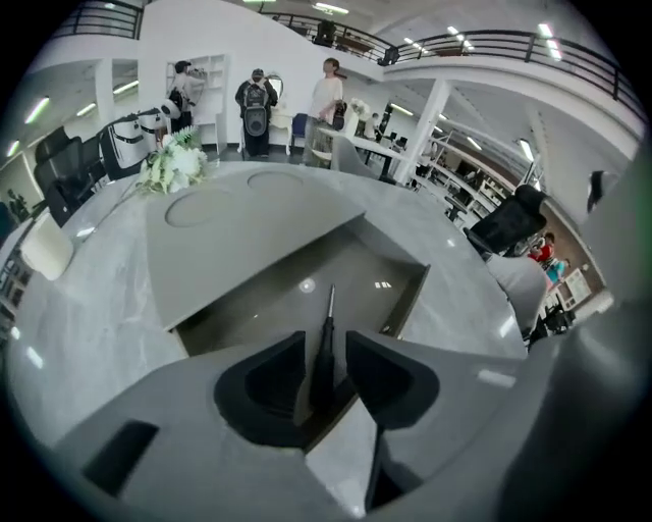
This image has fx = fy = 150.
Q: What is the distance between the camera and the surface at (393, 176)?
A: 3195 mm.
Q: Give the depth of the surface at (466, 298) relative to the camera.
A: 213 mm.
Q: Seen from the camera, which is farther off, the surface at (220, 285) or the surface at (386, 301)?
A: The surface at (386, 301).
Q: From this vantage point, how far off is the surface at (299, 221)?
A: 159 mm.
